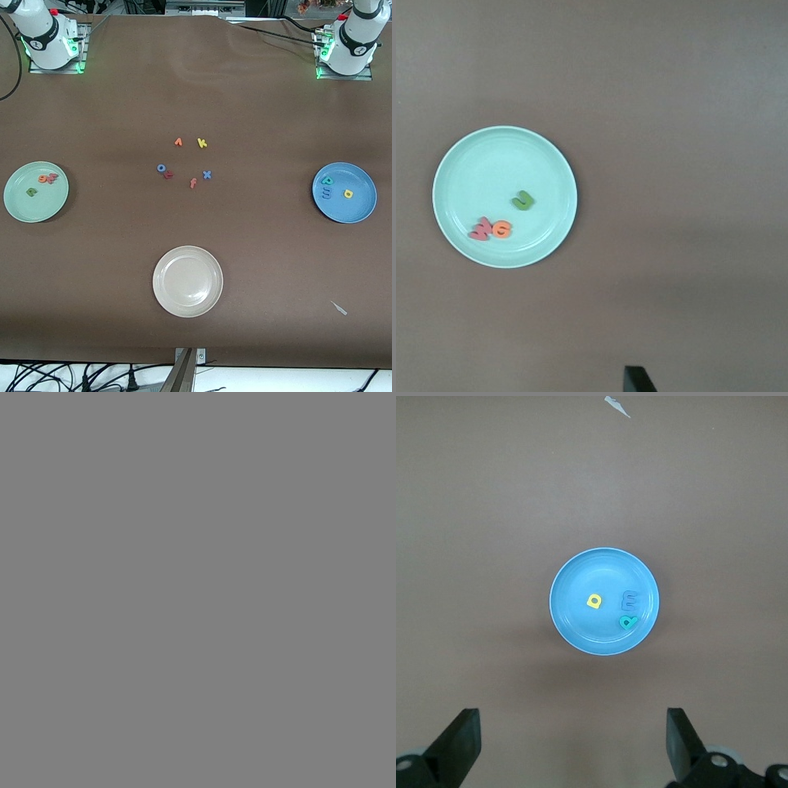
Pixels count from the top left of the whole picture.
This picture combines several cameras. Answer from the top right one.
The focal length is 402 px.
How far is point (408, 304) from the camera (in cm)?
61.8
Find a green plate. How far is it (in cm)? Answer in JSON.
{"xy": [475, 171], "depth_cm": 55.7}
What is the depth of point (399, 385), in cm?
65.5
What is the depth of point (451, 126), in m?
0.548
